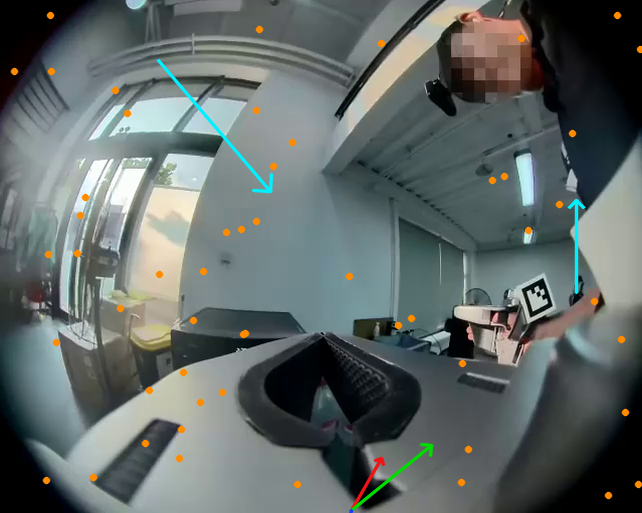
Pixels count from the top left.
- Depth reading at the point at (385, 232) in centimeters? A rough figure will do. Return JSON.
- {"value_cm": 196}
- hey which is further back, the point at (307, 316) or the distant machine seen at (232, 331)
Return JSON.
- {"value": "point at (307, 316)"}
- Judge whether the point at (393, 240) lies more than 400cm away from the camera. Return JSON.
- {"value": false}
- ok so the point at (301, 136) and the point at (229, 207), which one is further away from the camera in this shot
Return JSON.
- {"value": "point at (301, 136)"}
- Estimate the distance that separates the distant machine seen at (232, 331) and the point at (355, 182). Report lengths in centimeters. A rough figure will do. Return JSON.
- {"value_cm": 202}
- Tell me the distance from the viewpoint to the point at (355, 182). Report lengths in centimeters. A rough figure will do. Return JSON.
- {"value_cm": 185}
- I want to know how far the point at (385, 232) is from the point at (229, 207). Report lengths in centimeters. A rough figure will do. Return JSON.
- {"value_cm": 187}
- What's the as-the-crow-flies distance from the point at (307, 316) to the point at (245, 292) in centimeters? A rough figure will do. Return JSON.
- {"value_cm": 62}
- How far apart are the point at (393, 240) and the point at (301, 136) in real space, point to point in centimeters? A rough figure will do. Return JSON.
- {"value_cm": 184}
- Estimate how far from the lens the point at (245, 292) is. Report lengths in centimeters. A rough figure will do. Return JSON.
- {"value_cm": 121}
